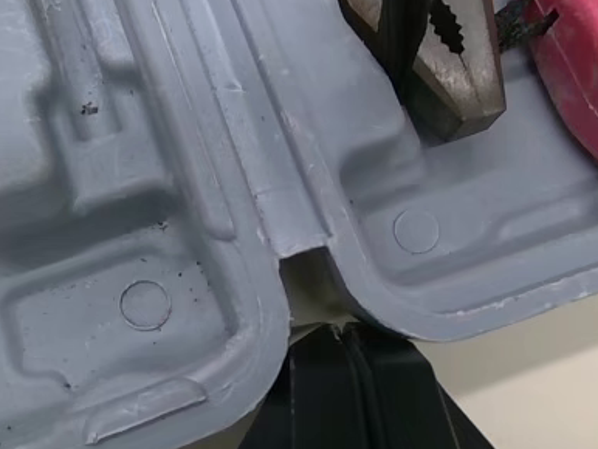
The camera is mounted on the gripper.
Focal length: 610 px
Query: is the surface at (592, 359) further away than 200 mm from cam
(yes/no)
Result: no
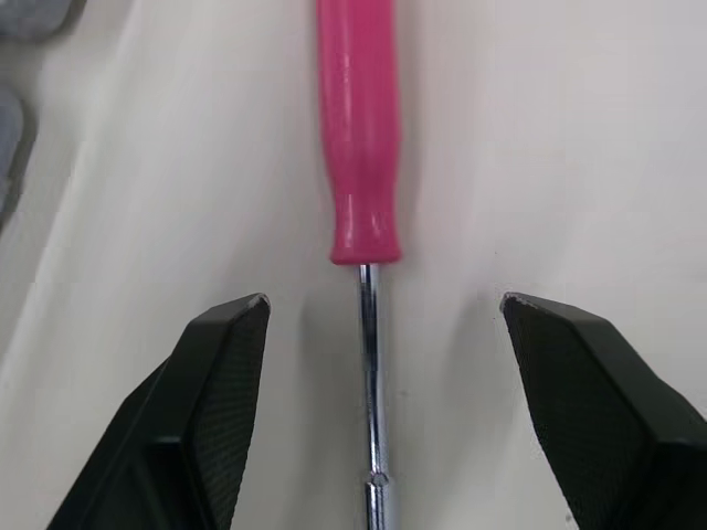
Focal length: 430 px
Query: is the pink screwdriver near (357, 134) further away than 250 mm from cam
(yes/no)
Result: no
